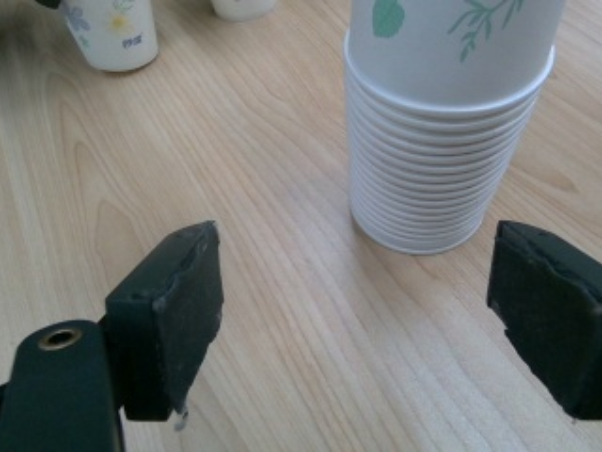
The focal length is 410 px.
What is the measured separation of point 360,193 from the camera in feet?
0.63

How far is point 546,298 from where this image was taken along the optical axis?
3.00 inches

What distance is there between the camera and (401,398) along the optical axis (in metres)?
0.17

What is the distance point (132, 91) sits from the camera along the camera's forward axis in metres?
0.30

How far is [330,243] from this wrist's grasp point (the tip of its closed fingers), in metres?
0.10

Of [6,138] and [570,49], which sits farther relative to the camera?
[6,138]

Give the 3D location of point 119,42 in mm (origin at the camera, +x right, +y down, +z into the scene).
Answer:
(-127, -129, 292)

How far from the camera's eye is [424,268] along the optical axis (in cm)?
20.0

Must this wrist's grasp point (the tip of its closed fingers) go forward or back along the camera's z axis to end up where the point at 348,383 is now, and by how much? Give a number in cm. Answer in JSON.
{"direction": "forward", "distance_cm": 6.4}

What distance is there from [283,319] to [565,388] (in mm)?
137

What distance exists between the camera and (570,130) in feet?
0.76

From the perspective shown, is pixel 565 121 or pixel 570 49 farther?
pixel 570 49

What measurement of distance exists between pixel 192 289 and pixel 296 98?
217 millimetres

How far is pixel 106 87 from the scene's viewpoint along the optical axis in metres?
0.30

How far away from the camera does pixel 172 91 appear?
0.29 m

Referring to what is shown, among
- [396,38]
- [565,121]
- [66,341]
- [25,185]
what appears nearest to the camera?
[66,341]

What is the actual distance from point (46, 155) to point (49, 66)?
98 mm

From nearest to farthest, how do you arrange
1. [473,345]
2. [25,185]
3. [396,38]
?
[396,38] → [473,345] → [25,185]

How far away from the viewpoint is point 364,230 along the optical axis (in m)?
0.21

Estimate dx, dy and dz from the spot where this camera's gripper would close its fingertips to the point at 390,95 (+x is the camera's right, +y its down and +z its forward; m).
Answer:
(0.014, -0.048, 0.018)

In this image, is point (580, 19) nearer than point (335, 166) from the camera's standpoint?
No

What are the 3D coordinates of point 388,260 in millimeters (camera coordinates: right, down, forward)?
(44, 18, 204)

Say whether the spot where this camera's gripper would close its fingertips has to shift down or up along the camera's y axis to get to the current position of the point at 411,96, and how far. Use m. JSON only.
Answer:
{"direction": "up", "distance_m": 0.047}

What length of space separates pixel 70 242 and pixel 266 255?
0.11 metres

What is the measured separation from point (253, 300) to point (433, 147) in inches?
4.45

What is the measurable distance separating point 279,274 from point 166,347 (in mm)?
139

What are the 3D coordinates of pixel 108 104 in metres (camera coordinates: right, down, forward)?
(-0.136, -0.086, 0.295)
